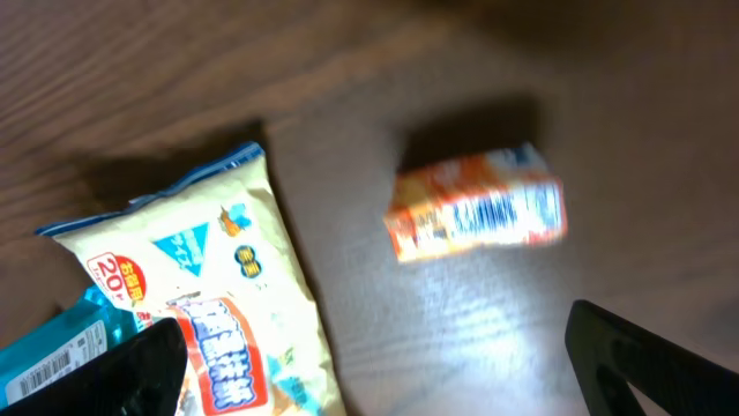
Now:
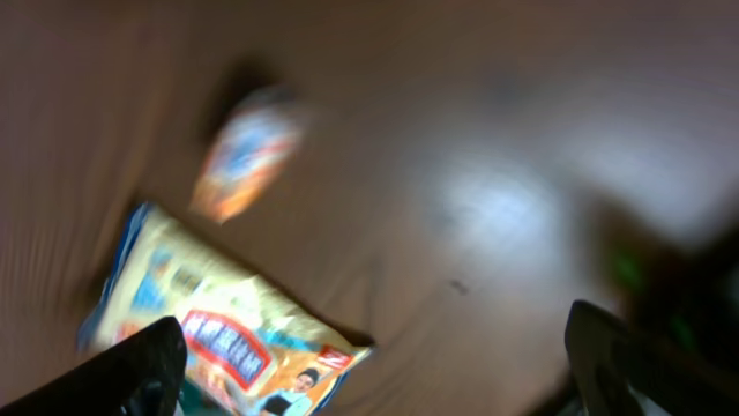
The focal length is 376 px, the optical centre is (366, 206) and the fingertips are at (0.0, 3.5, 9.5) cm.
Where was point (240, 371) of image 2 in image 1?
[215, 390]
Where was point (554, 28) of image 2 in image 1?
out of view
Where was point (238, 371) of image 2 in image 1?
[212, 388]
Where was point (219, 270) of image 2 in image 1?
[290, 274]
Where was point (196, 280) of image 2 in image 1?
[257, 269]
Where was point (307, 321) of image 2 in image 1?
[331, 382]
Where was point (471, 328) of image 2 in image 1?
out of view
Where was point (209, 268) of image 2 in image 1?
[281, 267]
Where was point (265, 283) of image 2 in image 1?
[318, 316]
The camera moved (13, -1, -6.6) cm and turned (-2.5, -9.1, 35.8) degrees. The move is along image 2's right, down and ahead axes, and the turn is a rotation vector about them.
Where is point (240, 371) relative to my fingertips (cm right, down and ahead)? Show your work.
Match in image 1: (215, 390)
Lens distortion: small
With the camera's turn undone = (215, 390) rotated by (2.5, 9.1, -35.8) degrees = (402, 400)
Disparity in x = 402 - 240 = 162 px
Pixels from centre = 402 - 366 = 36 px
Depth = (focal length * move right - pixels from centre * move ahead) / disparity = (376 * 13 - 36 * (-6.6)) / 162 = (4888 - (-237.6)) / 162 = 5125.6 / 162 = 31.6 cm
Right of the camera = (x - centre x) * depth / focal length = (240 - 366) * 31.6 / 376 = -10.6 cm
Down from the camera = (y - centre y) * depth / focal length = (371 - 206) * 31.6 / 376 = 13.9 cm
From the fingertips = (right, down, depth) - fingertips = (-10.6, 13.9, 31.6) - (0.0, 3.5, 9.5) = (-10.6, 10.4, 22.1) cm
Between the fingers? no
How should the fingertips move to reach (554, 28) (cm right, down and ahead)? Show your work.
Match in image 1: out of view, so can't triangulate
Depth by eye ~ 21.1 cm
Right of the camera ~ 10.7 cm
Down from the camera ~ -10.1 cm
From the fingertips = (right, down, depth) - fingertips = (10.7, -10.1, 21.1) - (0.0, 3.5, 9.5) = (10.7, -13.6, 11.6) cm
Between the fingers? no
